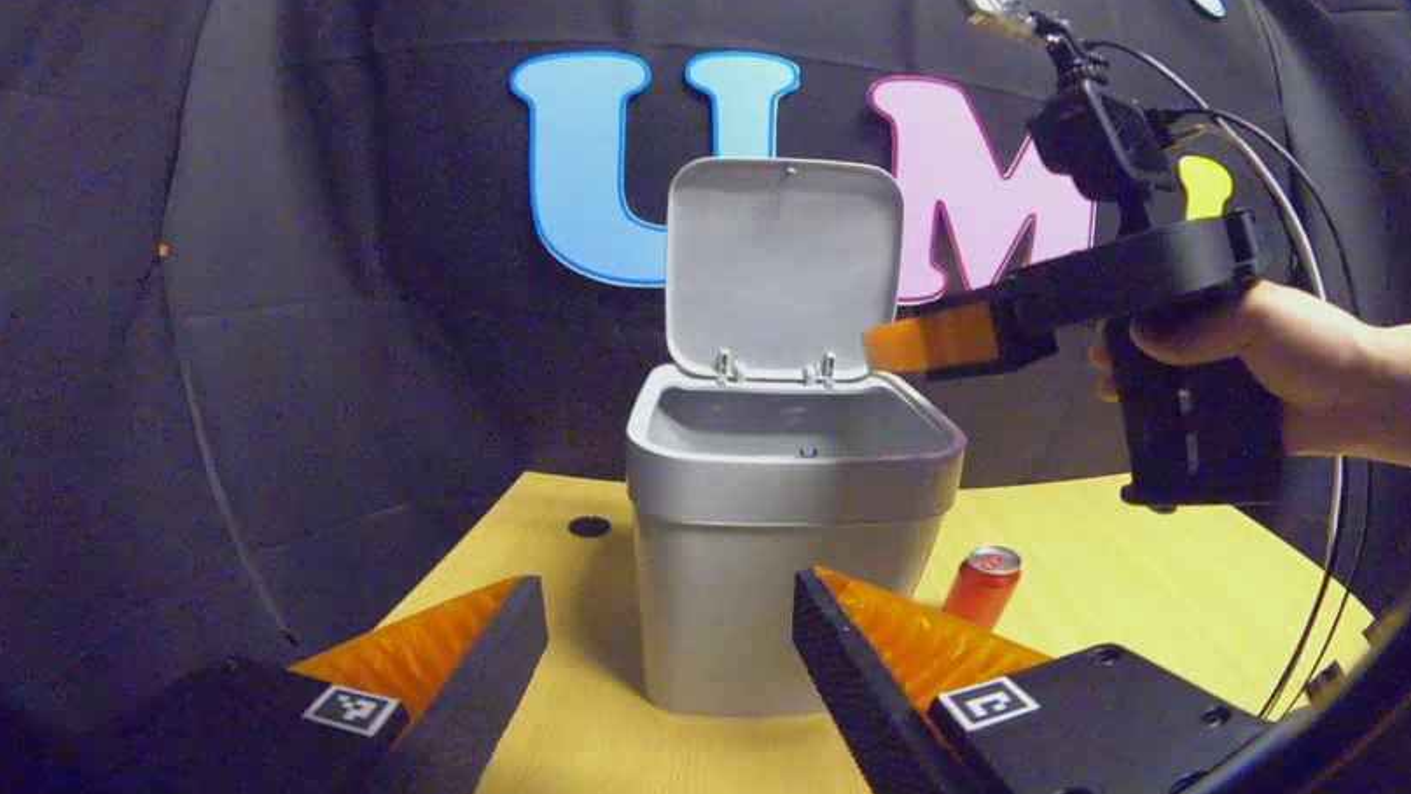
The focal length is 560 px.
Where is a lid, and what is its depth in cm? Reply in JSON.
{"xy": [780, 222], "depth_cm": 44.5}
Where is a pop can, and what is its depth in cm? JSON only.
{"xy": [983, 586], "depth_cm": 40.0}
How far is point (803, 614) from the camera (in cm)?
12.8
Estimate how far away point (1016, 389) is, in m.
0.681
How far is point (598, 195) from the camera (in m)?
0.629
